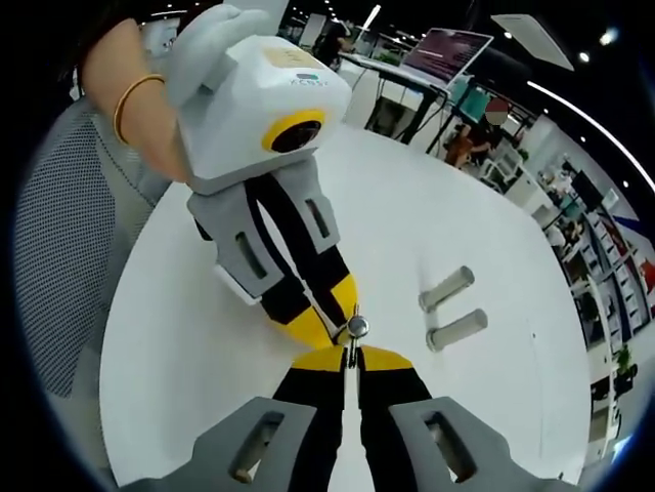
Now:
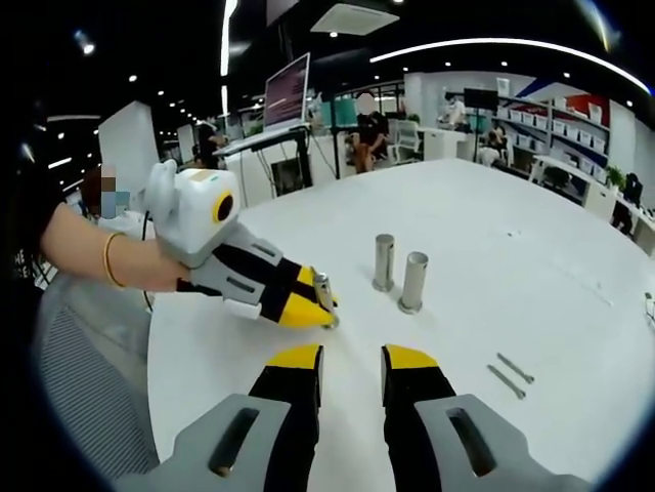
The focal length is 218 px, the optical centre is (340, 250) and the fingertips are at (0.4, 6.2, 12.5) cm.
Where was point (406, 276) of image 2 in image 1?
[457, 321]
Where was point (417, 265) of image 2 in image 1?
[473, 323]
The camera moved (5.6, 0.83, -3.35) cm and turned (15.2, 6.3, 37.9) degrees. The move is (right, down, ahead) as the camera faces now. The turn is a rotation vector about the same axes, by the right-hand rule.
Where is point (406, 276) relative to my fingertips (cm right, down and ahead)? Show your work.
Same point in image 1: (457, 321)
Lens distortion: too large to triangulate
Depth ≈ 19.7 cm
Right of the camera = (x - centre x) × depth / focal length = (406 - 340) × 19.7 / 218 = 6.0 cm
Down from the camera = (y - centre y) × depth / focal length = (276 - 250) × 19.7 / 218 = 2.3 cm
From the fingertips = (right, down, depth) - fingertips = (6.0, 2.3, 19.7) - (0.4, 6.2, 12.5) = (5.6, -3.9, 7.2) cm
Between the fingers? no
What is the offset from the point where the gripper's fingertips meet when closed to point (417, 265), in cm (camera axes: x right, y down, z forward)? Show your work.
Same point in image 1: (473, 323)
Lens distortion: too large to triangulate
Depth ≈ 18.2 cm
Right of the camera ≈ 6.7 cm
Down from the camera ≈ 1.3 cm
From the fingertips = (right, down, depth) - fingertips = (6.7, 1.3, 18.2) - (0.4, 6.2, 12.5) = (6.3, -4.9, 5.7) cm
Between the fingers? no
